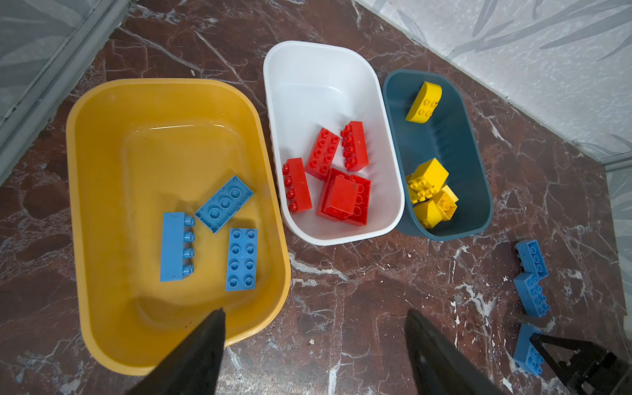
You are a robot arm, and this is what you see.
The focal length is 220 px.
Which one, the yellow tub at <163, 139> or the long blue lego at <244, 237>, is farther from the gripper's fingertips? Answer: The yellow tub.
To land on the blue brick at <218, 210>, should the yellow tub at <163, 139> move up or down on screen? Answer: Down.
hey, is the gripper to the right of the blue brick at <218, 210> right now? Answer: Yep.
